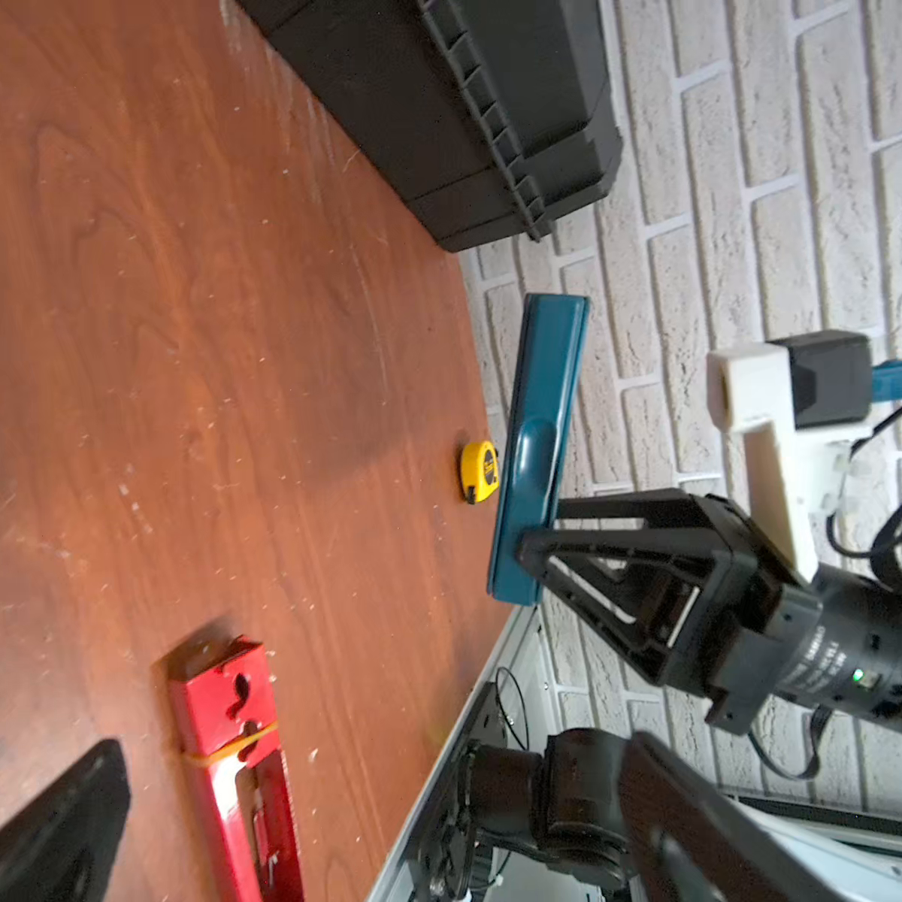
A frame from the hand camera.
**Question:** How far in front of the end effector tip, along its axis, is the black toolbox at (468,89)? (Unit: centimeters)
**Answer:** It's 35.6 centimeters.

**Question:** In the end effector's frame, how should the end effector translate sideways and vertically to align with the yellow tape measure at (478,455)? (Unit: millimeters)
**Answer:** Move the gripper 98 millimeters to the right and 136 millimeters down.

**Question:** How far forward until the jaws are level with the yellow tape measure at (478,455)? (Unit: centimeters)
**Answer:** Still 39.5 centimeters.

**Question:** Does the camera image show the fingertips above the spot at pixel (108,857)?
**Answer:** Yes.

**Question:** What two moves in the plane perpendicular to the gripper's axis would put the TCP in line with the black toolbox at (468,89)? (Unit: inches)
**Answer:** The alignment correction needed for the black toolbox at (468,89) in the gripper's frame is 2.4 inches to the right and 5.8 inches up.

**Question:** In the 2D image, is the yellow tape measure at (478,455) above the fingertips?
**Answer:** Yes.

